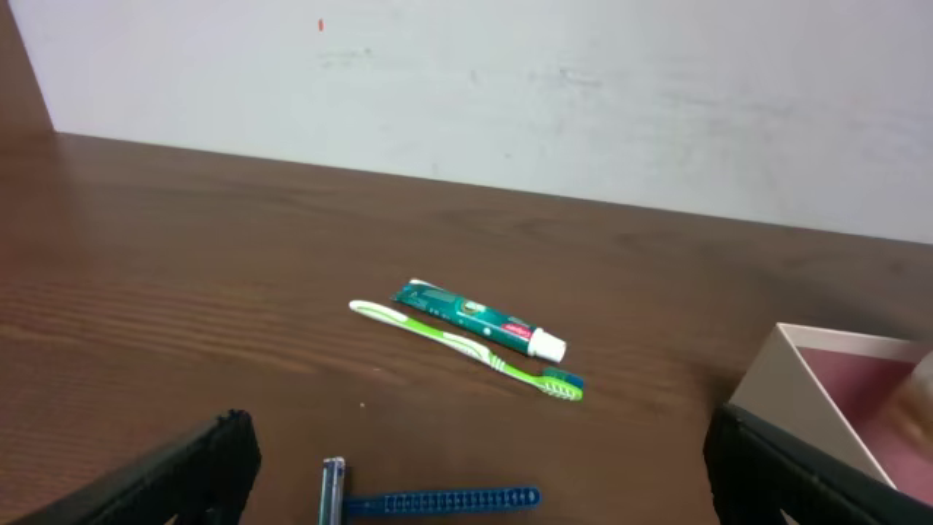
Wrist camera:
The horizontal offset in the image from the tool tip to the green toothpaste tube is 1.0 inches to the right.
The separation between the fingertips and the green-white toothbrush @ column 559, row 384 measures 9.5 inches.
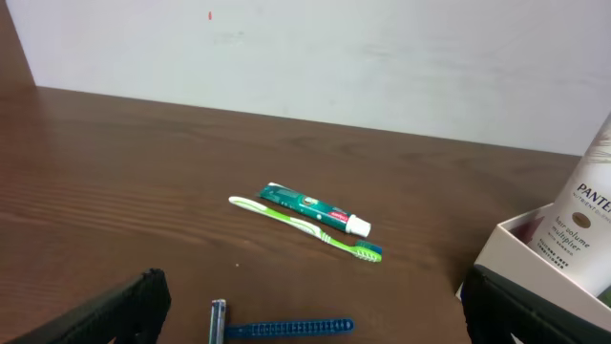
The horizontal offset in the image from the tool tip to the green-white toothbrush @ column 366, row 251 is 2.4 inches to the right.
The separation between the fingertips and the green toothpaste tube @ column 336, row 218 measures 10.1 inches.
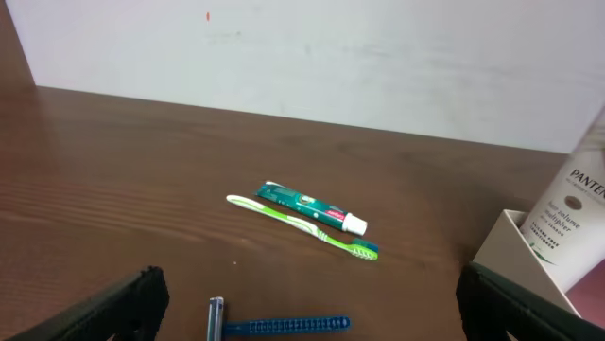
The horizontal offset in the image from the tool tip to the green toothpaste tube is 0.6 inches to the right.
The separation between the fingertips and the green-white toothbrush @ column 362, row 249 measures 9.5 inches.
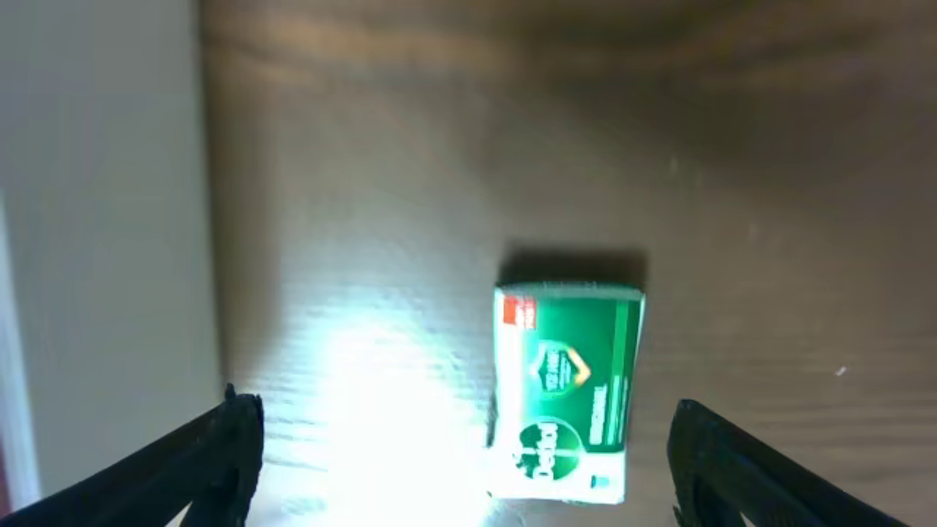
The horizontal offset in the image from the tool tip to the green box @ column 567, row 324 is 1.5 inches to the right.
